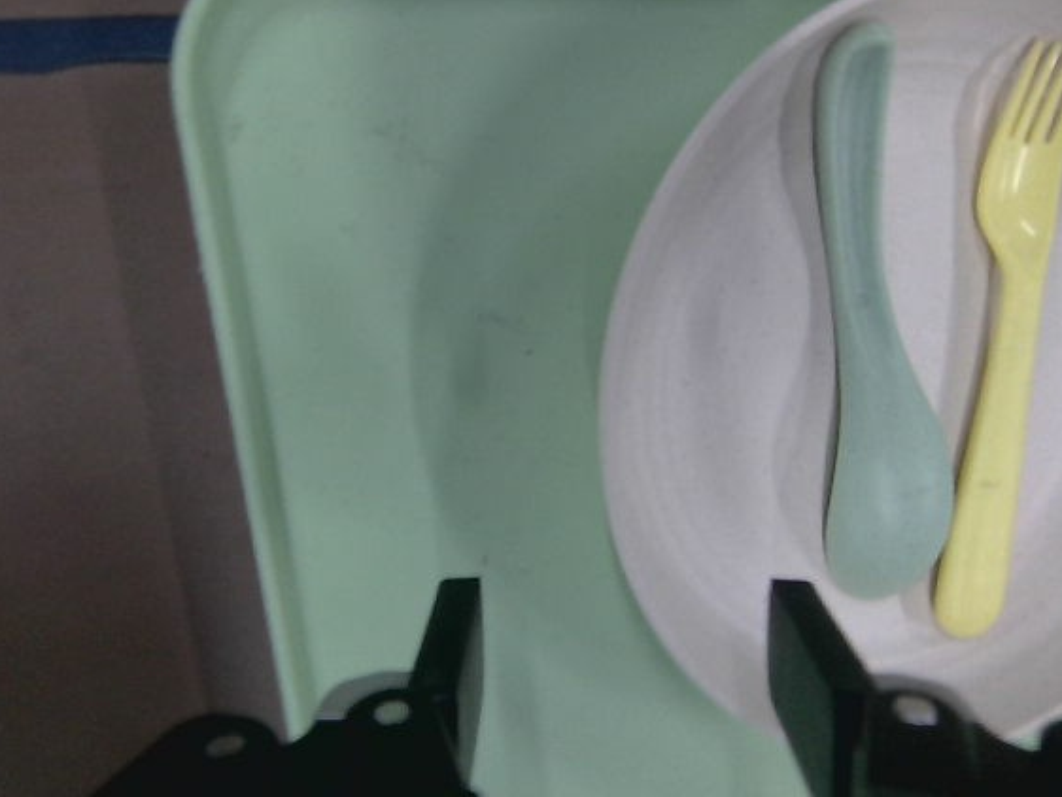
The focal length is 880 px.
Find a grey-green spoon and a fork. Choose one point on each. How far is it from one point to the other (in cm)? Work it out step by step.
Grey-green spoon: pixel (894, 480), depth ≈ 23.4 cm
Fork: pixel (1032, 136), depth ≈ 22.7 cm
Difference in the image plane ≈ 9.6 cm
Depth difference = 23.4 − 22.7 = 0.7 cm
Straight-line distance = √(difference in the image plane² + depth difference²) = √(9.6² + 0.7²) = 9.6 cm
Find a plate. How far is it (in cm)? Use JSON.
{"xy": [717, 363], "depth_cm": 23.0}
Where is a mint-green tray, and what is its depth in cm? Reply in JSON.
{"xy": [435, 108], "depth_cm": 20.1}
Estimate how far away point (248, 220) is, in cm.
19.3
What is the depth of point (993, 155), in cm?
23.0
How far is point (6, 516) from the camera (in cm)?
18.8
